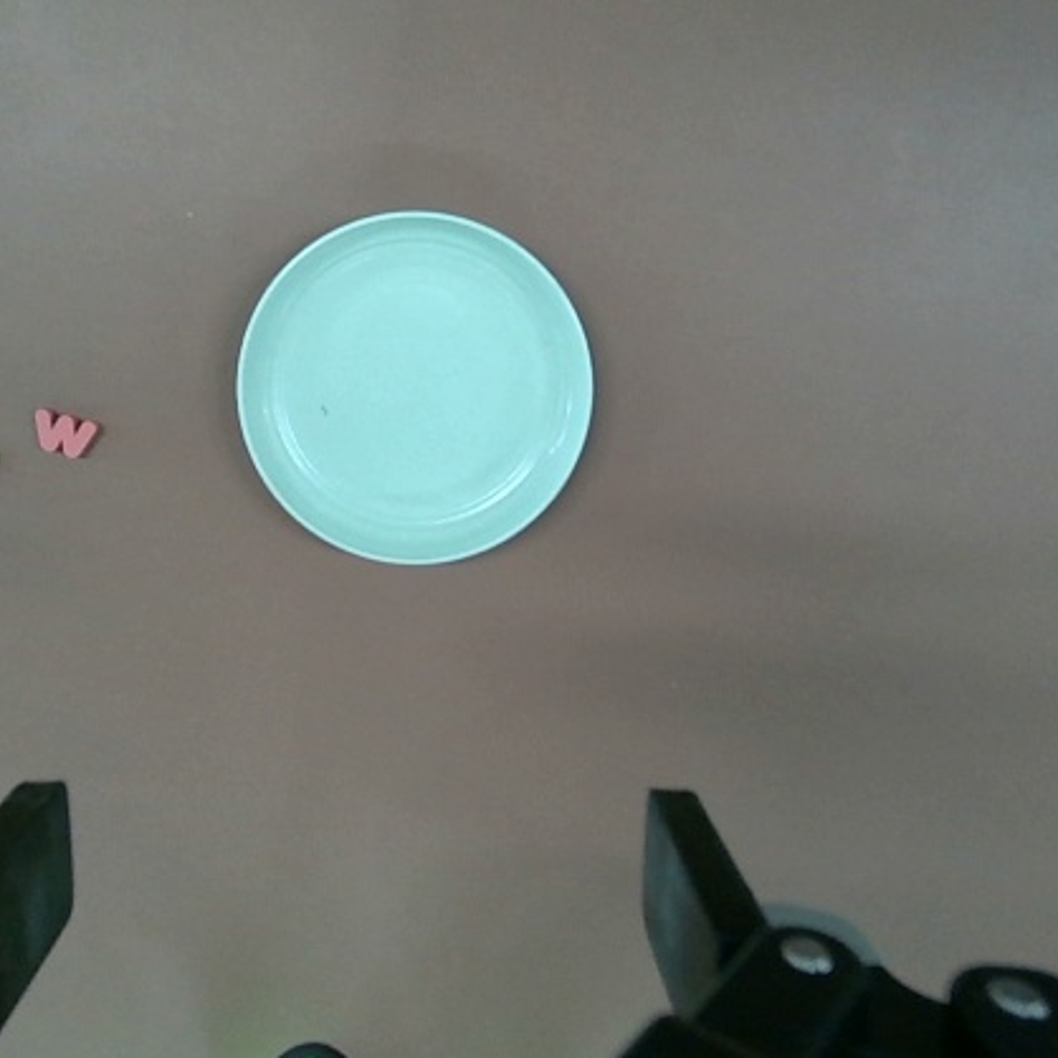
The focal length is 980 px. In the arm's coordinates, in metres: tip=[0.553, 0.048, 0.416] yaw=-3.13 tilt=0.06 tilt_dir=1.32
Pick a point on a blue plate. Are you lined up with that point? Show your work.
Blue plate: at (416, 373)
Spot straight below the gripper: (417, 432)
Error right in the picture ≈ 0.000 m
Error up in the picture ≈ 0.034 m
Picture right, in the arm's axes = (cos(yaw), sin(yaw)) = (cos(-3.13), sin(-3.13)) = (-1.000, -0.012)
Picture up, in the arm's axes = (-sin(yaw), cos(yaw)) = (0.012, -1.000)
Move = error right · picture right + error up · picture up = 0.000 · (-1.000, -0.012) + 0.034 · (0.012, -1.000) = (0.000, -0.034) m
Target = tip + move = (0.553, 0.048) + (0.000, -0.034) = (0.553, 0.014) m
Length of the move = √(0.000² + (-0.034)²) = 0.034 m
Lined up (within 0.02 m)? 0.034 ≥ 0.02, so no
